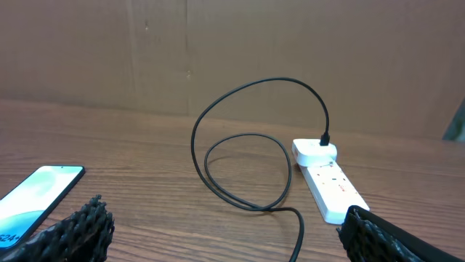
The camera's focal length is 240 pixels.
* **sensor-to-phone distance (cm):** 32.0
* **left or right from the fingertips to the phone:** left
